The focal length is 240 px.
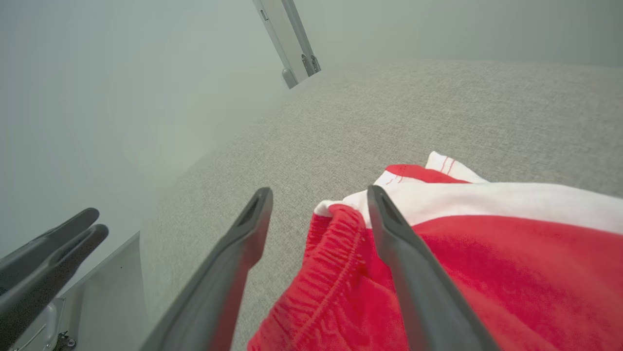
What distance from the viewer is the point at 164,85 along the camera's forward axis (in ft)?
2.644

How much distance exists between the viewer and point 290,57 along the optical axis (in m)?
1.017

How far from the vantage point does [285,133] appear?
342mm

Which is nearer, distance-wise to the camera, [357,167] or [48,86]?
[357,167]

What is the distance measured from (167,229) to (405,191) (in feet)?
1.013

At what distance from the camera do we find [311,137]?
0.991 ft

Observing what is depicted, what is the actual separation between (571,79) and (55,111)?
1.107 m

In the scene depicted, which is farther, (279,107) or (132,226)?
(132,226)

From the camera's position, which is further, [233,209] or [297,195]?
[233,209]

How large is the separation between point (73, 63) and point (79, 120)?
0.552ft

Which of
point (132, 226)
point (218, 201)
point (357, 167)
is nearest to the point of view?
point (357, 167)

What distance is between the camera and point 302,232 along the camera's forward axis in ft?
0.671

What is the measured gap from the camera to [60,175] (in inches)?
28.92

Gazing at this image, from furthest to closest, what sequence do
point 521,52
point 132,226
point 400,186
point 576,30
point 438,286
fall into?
point 132,226 → point 521,52 → point 576,30 → point 400,186 → point 438,286

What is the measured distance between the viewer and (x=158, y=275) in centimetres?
26.5

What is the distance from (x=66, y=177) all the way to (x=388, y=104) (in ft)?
3.302

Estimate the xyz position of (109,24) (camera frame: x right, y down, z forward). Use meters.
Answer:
(-0.598, -0.441, 0.675)

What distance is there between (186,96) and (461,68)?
85.9 cm

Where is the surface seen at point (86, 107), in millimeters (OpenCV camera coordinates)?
(-701, -206, 717)

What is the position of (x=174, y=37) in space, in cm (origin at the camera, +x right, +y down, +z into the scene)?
(-45.1, -44.6, 76.8)

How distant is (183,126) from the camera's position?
0.886 meters

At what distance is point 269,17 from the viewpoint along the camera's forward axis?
2.946ft

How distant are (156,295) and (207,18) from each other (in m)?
0.873
